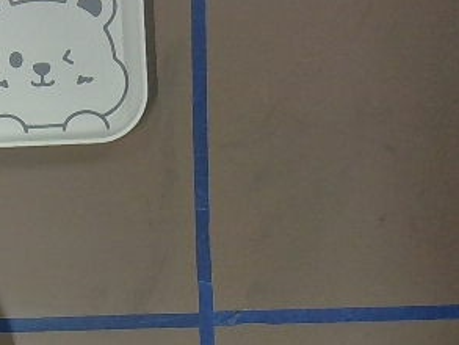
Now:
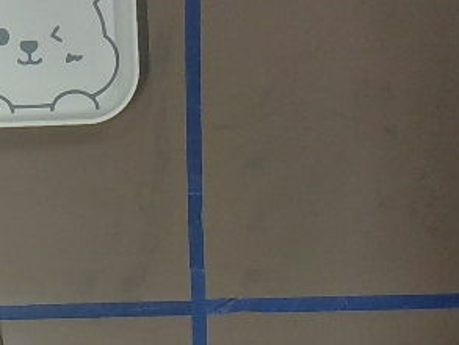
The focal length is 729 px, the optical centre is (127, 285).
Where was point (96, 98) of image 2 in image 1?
[106, 117]
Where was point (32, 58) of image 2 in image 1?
[44, 80]
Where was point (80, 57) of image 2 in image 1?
[91, 79]
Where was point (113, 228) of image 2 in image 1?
[123, 242]
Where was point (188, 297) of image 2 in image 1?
[196, 309]
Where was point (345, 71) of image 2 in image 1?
[346, 91]
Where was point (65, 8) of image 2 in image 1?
[76, 32]
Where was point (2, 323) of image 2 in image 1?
[16, 336]
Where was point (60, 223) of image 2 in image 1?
[72, 238]
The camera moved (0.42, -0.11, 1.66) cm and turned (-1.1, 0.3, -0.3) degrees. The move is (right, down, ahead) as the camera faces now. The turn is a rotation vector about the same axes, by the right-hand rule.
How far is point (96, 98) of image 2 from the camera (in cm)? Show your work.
In image 1: (106, 117)
Lens distortion: small
Corrected for the turn = (106, 117) rotated by (1.1, -0.3, 0.3) degrees = (103, 102)
Shift in x = 103 − 96 = 7 px, too small to triangulate
Depth by eye ≈ 48.3 cm
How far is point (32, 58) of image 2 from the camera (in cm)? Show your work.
In image 1: (44, 80)
Lens distortion: small
Corrected for the turn = (44, 80) rotated by (1.1, -0.3, 0.3) degrees = (41, 64)
Shift in x = 41 − 32 = 9 px, too small to triangulate
Depth by eye ≈ 48.1 cm
